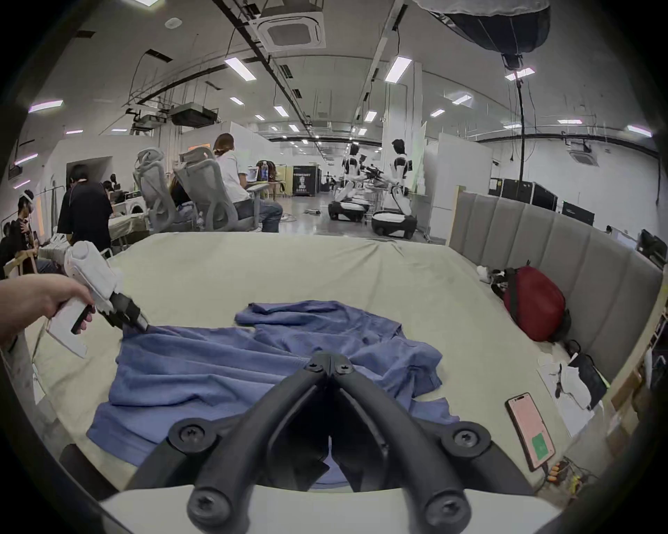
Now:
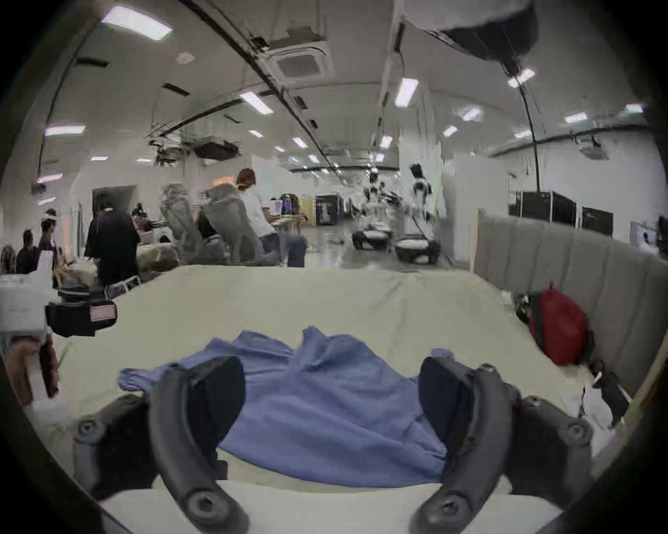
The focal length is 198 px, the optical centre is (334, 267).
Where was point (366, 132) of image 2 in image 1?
[351, 105]
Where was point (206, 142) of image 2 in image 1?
[184, 109]
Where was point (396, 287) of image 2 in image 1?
[372, 252]
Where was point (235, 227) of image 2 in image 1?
[209, 193]
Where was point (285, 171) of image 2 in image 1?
[264, 140]
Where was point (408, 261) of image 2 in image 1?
[383, 234]
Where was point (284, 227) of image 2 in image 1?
[259, 193]
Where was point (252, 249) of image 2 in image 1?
[225, 215]
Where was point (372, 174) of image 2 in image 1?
[352, 147]
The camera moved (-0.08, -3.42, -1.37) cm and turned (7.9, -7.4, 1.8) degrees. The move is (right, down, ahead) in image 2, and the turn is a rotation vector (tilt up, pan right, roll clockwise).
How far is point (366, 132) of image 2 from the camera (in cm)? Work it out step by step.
Match in image 1: (351, 105)
Lens distortion: too large to triangulate
Depth by eye ≈ 647.9 cm
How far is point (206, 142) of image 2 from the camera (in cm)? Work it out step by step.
Match in image 1: (184, 109)
Lens distortion: too large to triangulate
Depth by eye ≈ 459.5 cm
